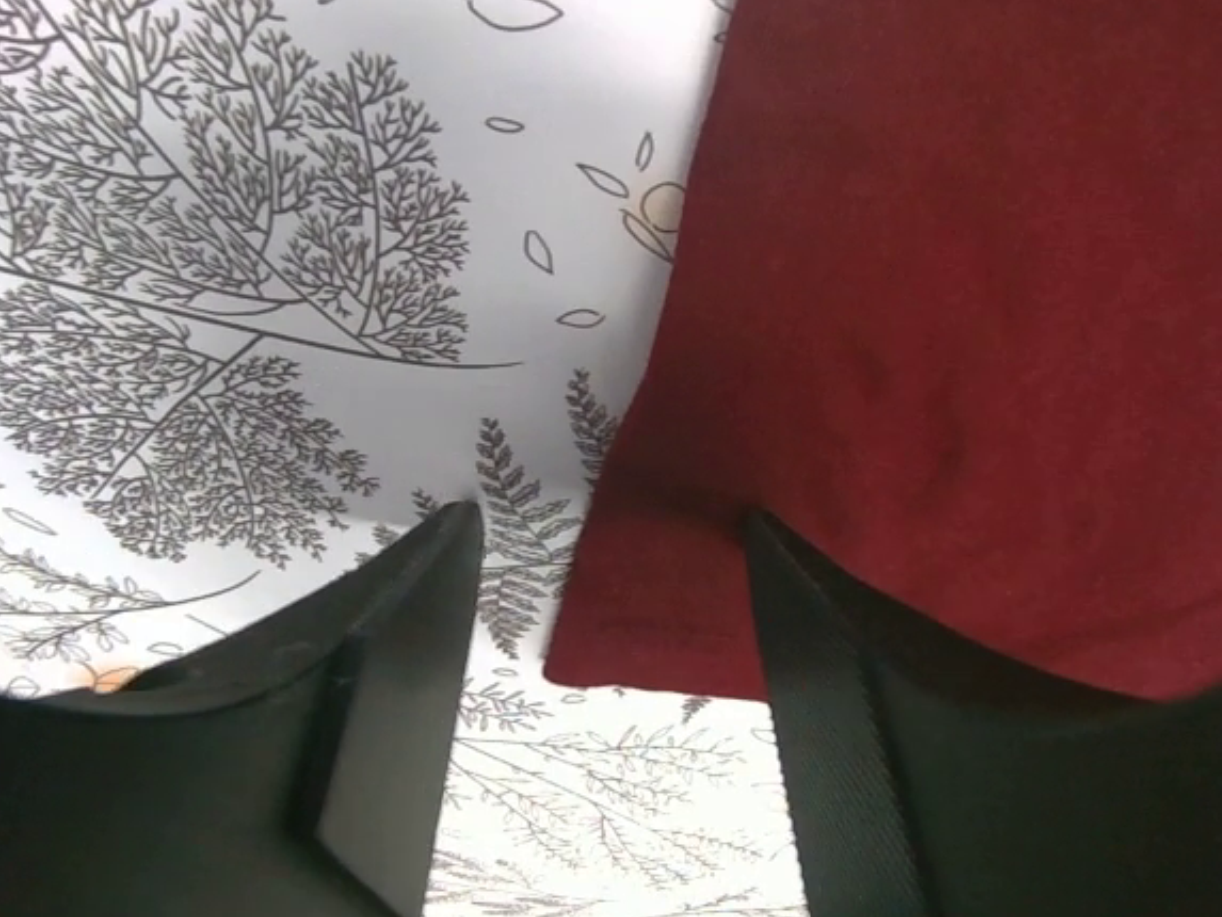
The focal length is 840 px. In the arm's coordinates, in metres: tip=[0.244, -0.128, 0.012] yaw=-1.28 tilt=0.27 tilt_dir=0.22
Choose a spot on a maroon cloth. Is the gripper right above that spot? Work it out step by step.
Maroon cloth: at (988, 323)
Going straight down, the gripper lands at: (606, 522)
Error right in the image: about 0.057 m
Error up in the image: about 0.041 m
Image right, in the arm's axes = (cos(yaw), sin(yaw)) = (cos(-1.28), sin(-1.28)) = (0.287, -0.958)
Image up, in the arm's axes = (-sin(yaw), cos(yaw)) = (0.958, 0.287)
Move = error right * image right + error up * image up = 0.057 * (0.287, -0.958) + 0.041 * (0.958, 0.287) = (0.056, -0.043) m
Target = tip + move = (0.244, -0.128) + (0.056, -0.043) = (0.300, -0.171) m
Length of the move = sqrt(0.056^2 + (-0.043)^2) = 0.071 m
Lined up (within 0.02 m)? 0.071 >= 0.02, so no
